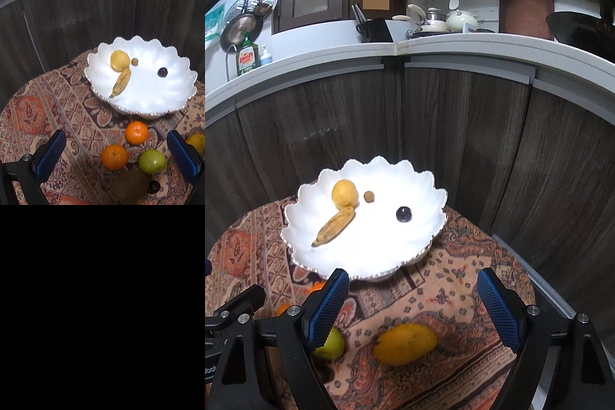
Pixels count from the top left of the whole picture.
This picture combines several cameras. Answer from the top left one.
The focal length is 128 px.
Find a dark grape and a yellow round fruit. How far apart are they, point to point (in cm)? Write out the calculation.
Dark grape: at (162, 72), depth ~ 34.5 cm
Yellow round fruit: at (120, 60), depth ~ 33.7 cm
Offset across the image ~ 12.5 cm
Depth offset = 34.5 - 33.7 = 0.8 cm
Total distance = sqrt(offset across the image**2 + depth offset**2) = sqrt(12.5**2 + 0.8**2) = 12.5 cm
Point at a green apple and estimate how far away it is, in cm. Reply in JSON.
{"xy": [152, 162], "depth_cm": 18.3}
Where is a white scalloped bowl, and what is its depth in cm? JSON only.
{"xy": [176, 99], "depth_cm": 28.8}
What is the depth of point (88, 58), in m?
0.314
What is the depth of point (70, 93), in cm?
32.6
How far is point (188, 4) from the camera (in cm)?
29.1
